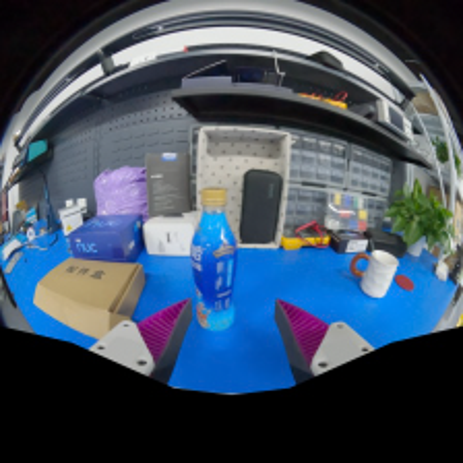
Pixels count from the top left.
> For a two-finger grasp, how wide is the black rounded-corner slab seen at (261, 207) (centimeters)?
roughly 10.0 cm
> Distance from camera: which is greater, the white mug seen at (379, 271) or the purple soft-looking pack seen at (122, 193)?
the purple soft-looking pack
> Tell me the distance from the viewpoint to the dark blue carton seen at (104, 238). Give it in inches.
roughly 14.2 in
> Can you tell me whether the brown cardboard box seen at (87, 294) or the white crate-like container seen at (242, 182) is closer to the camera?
the brown cardboard box
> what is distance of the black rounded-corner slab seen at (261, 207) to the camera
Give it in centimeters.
roughly 50.2 cm
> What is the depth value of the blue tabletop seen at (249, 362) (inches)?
roughly 7.9 in
